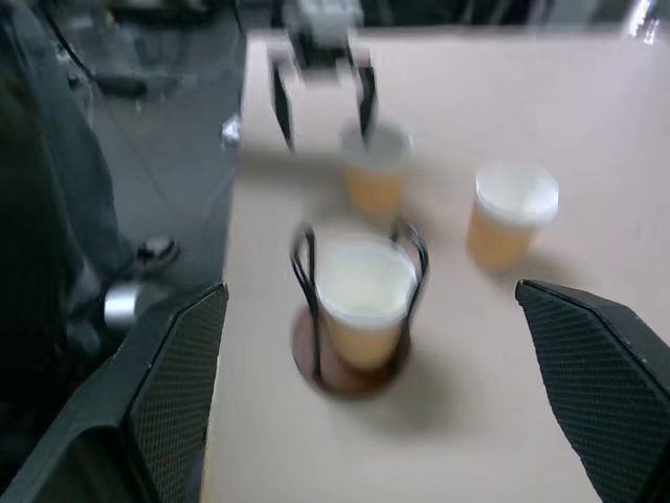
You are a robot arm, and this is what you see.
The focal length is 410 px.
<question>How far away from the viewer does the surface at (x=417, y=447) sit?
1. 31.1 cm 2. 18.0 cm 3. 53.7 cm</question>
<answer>1</answer>
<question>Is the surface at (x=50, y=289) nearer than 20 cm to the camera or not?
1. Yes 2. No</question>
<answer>2</answer>
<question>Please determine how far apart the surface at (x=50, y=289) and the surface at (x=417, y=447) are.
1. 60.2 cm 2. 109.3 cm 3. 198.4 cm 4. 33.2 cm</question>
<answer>4</answer>
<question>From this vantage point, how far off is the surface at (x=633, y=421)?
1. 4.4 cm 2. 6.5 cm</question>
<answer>2</answer>
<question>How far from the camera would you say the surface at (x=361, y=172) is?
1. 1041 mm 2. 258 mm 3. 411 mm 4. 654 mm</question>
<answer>3</answer>
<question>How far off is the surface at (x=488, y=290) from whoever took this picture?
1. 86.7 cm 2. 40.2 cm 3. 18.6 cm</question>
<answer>2</answer>
